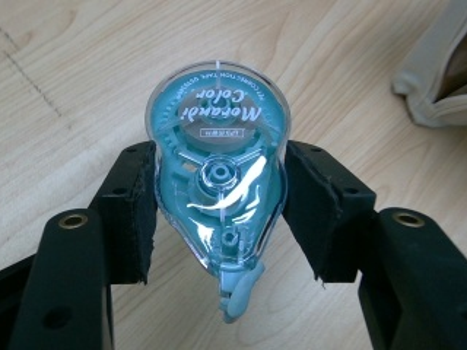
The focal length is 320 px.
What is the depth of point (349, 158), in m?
0.195
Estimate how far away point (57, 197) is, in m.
0.169
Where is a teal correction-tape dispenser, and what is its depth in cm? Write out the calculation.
Pixel: (218, 121)
Endpoints: (156, 191), (286, 191)
Apparent size = 286 - 156 = 130 px
Physical size ≈ 3.9 cm
Depth = focal length · physical size / apparent size = 320 · 3.9 / 130 = 9.6 cm
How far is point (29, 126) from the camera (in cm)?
18.3
